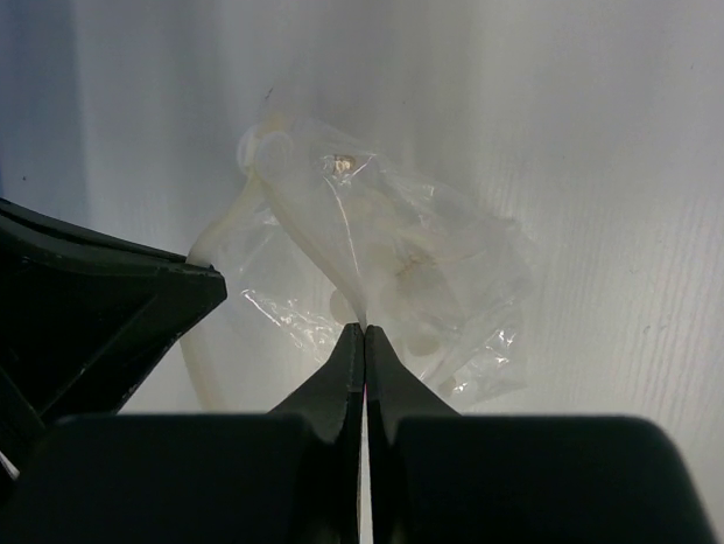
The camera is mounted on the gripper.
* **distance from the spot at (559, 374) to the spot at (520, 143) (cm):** 12.5
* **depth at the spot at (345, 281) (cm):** 26.0
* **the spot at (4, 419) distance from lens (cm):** 11.4
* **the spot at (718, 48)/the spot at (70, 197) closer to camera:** spot at (718, 48)
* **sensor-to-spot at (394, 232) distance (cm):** 24.7
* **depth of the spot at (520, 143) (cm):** 21.9
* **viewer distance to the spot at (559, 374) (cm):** 24.5
